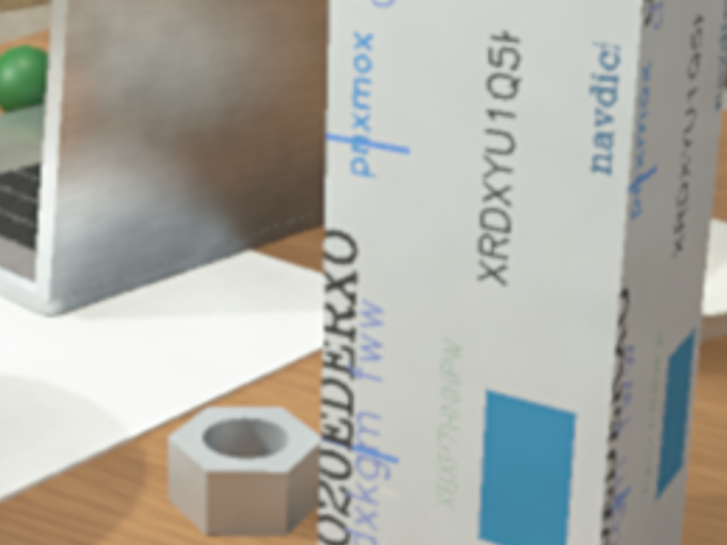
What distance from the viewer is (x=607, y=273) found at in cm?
34.1

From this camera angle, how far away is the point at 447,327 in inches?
14.36

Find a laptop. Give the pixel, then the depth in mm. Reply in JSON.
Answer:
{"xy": [181, 23], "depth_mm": 552}

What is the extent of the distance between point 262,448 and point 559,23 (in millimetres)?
183

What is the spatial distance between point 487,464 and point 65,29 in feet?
0.748

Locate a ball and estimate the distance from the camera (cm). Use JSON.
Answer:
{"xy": [21, 80], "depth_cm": 79.3}

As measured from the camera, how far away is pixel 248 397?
0.517 metres

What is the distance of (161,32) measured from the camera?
1.793 ft

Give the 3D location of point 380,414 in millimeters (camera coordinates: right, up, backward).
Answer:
(4, -34, -382)

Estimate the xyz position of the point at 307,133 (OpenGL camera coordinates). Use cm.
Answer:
(-2.3, 5.7, -63.4)

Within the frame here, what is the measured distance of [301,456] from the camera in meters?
0.439

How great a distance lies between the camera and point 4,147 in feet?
2.370

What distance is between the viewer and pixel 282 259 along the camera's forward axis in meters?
0.636

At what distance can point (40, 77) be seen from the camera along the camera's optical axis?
2.615ft

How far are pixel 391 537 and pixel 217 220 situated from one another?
245 mm
